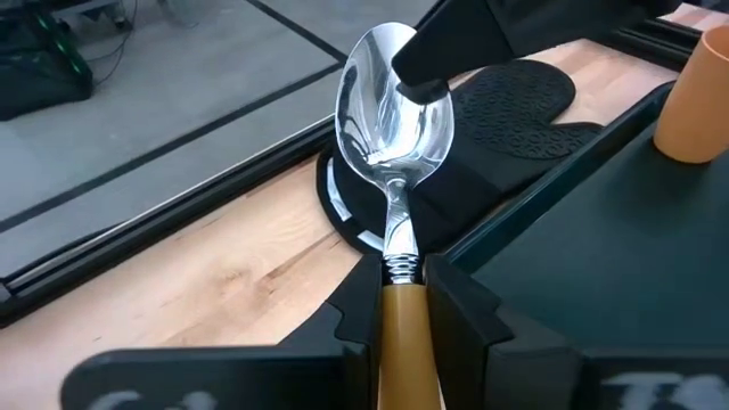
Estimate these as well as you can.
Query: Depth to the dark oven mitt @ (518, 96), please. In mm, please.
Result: 414mm
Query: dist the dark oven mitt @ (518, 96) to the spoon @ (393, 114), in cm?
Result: 34.9cm
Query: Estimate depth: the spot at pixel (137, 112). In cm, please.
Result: 200.3cm
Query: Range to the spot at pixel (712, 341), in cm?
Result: 24.5cm
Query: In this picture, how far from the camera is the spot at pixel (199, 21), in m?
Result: 2.673m
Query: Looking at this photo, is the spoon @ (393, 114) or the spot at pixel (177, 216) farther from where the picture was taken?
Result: the spot at pixel (177, 216)
